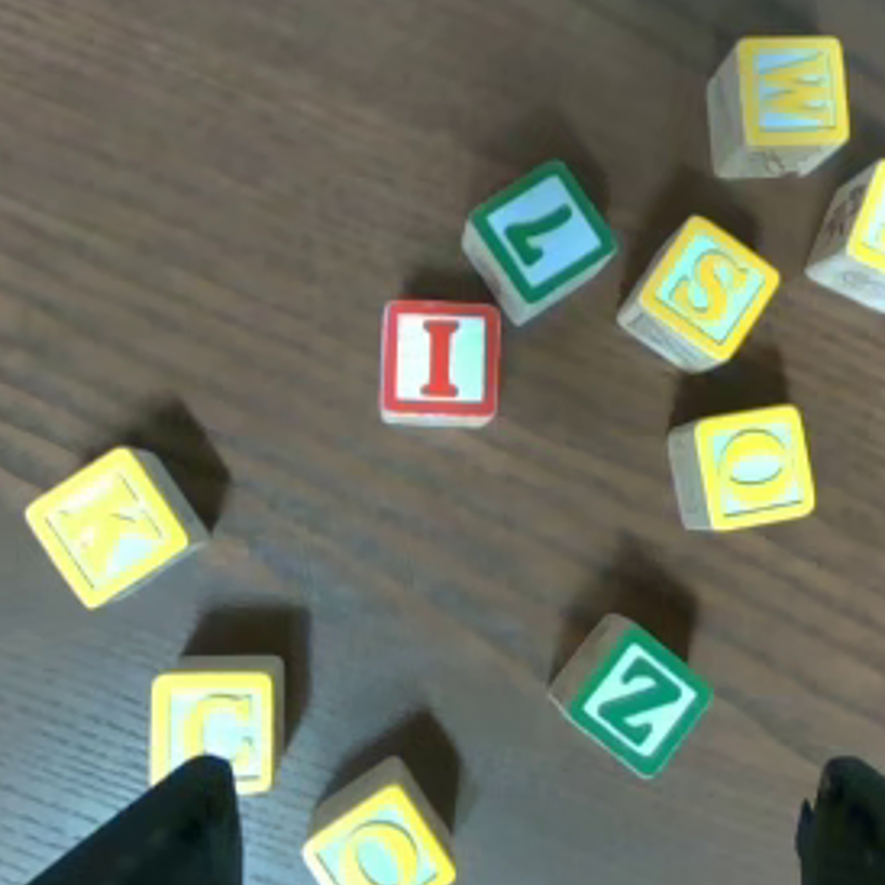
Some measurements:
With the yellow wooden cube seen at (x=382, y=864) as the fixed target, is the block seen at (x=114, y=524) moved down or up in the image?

Down.

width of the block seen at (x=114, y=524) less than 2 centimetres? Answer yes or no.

No.

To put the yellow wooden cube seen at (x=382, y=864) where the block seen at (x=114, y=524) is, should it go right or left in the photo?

Left.

